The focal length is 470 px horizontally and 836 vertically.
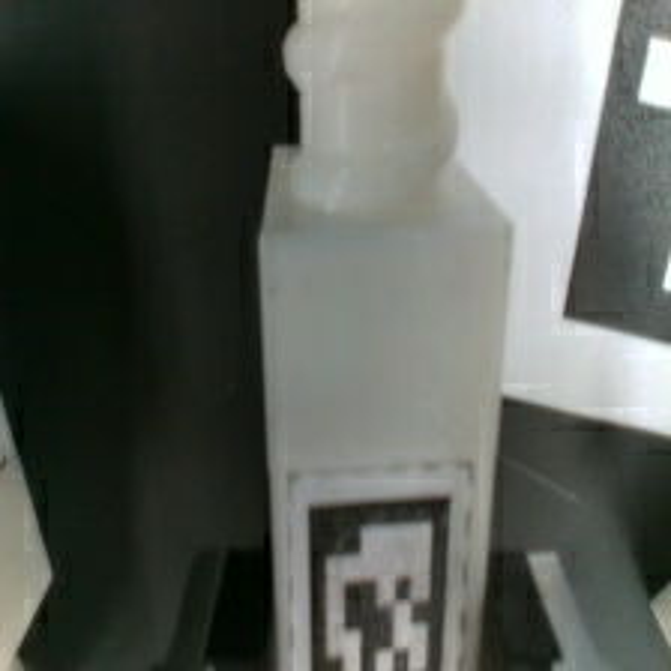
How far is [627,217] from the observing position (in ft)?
0.314

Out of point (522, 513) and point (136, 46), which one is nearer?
point (136, 46)

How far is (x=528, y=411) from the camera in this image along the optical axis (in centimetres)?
10.5

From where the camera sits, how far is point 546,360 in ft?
0.336

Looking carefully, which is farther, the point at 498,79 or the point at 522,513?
the point at 522,513

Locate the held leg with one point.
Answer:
(375, 331)

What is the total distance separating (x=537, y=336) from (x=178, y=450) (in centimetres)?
8.1

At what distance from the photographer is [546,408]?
4.13 inches

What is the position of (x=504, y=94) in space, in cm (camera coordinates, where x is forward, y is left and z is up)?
(9.1, -3.1, 2.5)

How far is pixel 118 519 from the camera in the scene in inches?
4.46

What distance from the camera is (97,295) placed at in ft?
0.333

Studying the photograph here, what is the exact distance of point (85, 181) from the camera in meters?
0.096

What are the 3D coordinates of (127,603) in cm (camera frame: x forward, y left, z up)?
(11.9, 5.3, -3.8)

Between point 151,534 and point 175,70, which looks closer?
point 175,70

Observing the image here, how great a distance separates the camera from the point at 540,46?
0.293 ft

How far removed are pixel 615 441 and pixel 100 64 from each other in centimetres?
11.7

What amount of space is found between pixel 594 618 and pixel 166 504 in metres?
0.105
